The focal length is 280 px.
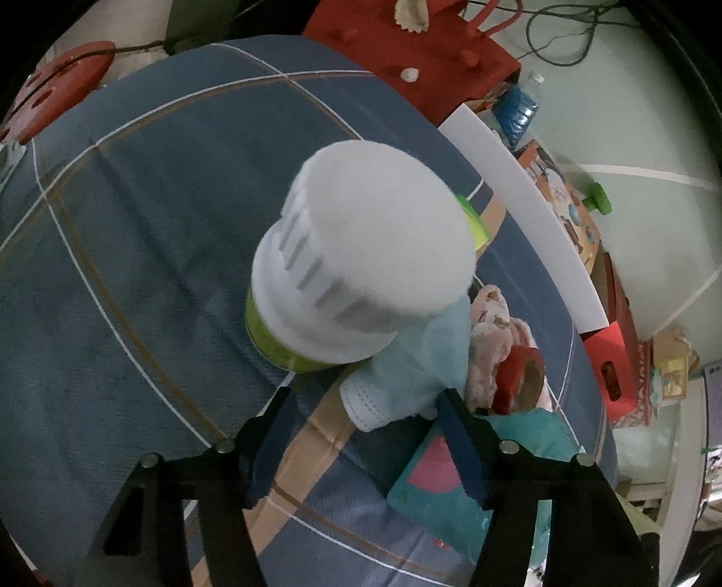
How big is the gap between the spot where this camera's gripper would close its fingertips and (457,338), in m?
0.050

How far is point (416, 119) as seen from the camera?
0.250 metres

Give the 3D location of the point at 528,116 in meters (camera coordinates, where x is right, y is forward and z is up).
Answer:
(0.326, 0.373, 0.405)

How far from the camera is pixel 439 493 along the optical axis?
109 mm

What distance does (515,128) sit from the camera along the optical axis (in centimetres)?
40.1

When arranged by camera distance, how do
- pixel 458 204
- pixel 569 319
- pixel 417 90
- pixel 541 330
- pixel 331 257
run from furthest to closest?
pixel 569 319 > pixel 417 90 > pixel 541 330 > pixel 458 204 > pixel 331 257

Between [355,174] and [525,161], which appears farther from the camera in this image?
[525,161]

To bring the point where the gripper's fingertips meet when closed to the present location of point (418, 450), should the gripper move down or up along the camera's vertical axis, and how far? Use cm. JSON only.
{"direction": "down", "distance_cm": 4.7}

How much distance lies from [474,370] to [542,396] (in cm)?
10.7

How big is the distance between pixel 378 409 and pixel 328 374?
1.67 inches

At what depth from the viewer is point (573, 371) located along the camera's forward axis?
0.287 m

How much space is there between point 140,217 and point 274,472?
144 mm

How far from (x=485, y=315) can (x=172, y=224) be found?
198 mm

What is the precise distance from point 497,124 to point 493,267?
0.907ft

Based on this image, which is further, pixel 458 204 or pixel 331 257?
pixel 458 204

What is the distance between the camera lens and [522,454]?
0.068 m

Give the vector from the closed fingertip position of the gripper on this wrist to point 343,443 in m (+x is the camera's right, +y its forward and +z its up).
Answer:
(-0.012, 0.007, -0.032)

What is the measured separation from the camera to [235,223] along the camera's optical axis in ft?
0.441

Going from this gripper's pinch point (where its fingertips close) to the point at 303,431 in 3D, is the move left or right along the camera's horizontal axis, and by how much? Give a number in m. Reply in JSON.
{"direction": "left", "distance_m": 0.031}

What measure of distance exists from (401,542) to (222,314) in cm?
17.4

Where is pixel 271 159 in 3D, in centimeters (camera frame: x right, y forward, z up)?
(-6.1, 15.1, 10.3)

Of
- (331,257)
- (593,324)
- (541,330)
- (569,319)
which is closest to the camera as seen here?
(331,257)

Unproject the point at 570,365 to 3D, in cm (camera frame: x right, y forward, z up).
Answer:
(26.4, 28.3, -6.1)

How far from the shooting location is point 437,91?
0.269 m

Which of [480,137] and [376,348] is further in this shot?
[480,137]

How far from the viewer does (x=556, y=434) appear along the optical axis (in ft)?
0.320

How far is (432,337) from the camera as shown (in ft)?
0.376
